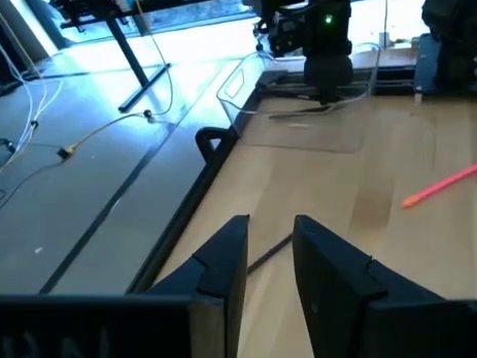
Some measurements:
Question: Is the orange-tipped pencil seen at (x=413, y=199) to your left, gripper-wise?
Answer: nope

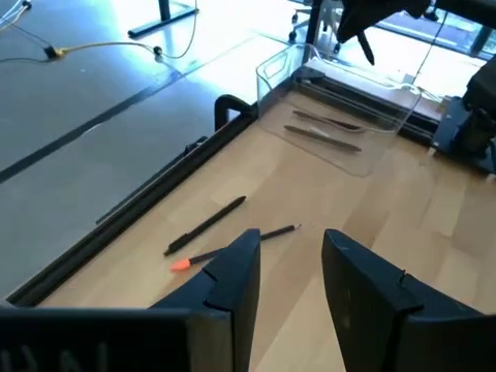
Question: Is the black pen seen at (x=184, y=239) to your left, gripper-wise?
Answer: yep

